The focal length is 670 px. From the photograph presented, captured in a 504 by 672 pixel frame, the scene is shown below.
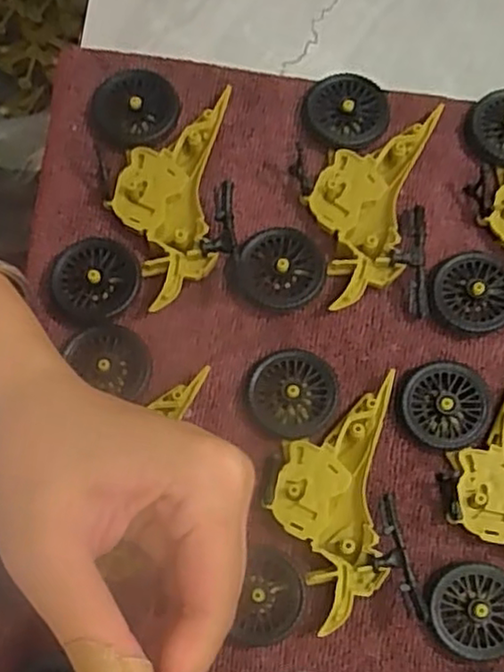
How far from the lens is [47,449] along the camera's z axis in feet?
0.582

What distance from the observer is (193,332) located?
291 mm

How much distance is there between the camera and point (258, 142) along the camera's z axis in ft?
1.070

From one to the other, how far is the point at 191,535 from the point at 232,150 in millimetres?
202

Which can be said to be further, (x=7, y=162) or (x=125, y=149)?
(x=7, y=162)

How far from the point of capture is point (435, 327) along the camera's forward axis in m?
0.297

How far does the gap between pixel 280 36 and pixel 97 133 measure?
10.1 cm

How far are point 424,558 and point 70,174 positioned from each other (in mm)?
224

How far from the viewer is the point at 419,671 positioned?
9.79 inches

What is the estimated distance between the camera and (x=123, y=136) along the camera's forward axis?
314 mm

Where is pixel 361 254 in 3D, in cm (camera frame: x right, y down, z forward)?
(4.6, -3.2, 29.9)

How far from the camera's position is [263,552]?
9.94 inches

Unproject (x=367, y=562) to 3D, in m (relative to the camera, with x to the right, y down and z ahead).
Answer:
(0.045, 0.089, 0.253)

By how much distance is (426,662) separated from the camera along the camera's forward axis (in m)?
0.250

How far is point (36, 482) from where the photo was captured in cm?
17.2

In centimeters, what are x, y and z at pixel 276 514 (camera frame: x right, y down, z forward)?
(1.0, 7.3, 26.1)

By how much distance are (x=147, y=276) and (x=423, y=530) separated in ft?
0.516

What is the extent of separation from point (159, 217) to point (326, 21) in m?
0.137

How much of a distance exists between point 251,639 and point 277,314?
0.444ft
